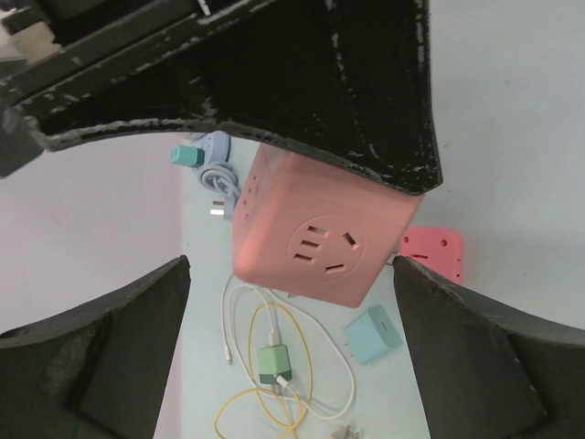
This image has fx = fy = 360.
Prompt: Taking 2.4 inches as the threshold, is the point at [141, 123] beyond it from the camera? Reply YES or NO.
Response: YES

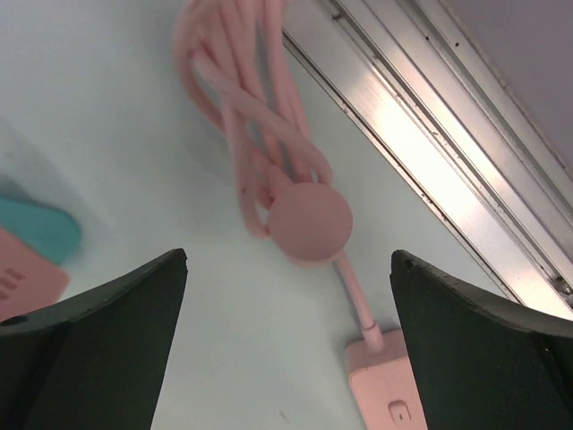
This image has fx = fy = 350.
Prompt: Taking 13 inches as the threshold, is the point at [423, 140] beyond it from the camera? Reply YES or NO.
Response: NO

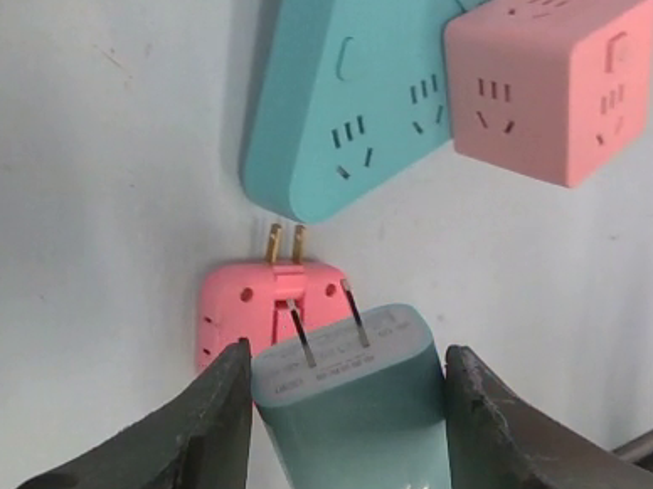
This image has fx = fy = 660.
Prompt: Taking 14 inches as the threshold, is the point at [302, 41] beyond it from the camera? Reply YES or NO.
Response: NO

